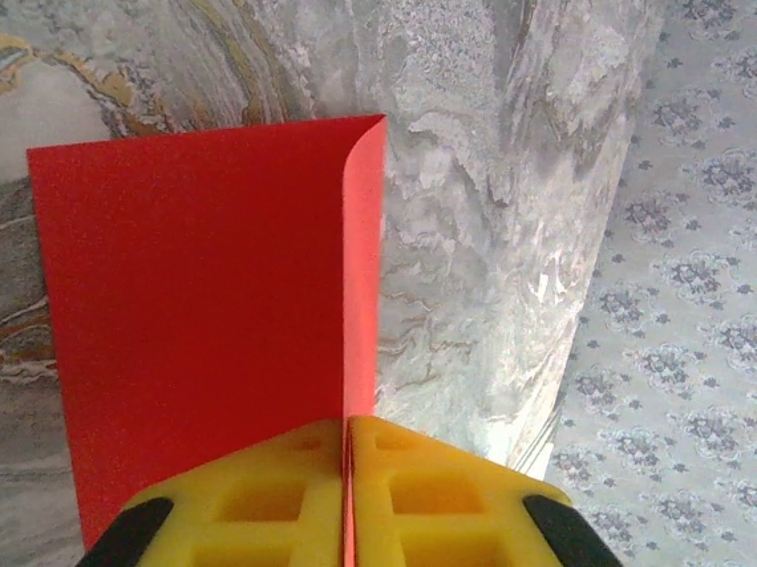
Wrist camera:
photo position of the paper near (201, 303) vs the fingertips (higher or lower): Higher.
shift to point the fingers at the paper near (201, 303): 2.4 cm to the left, 2.7 cm up.
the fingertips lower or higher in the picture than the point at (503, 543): Higher.
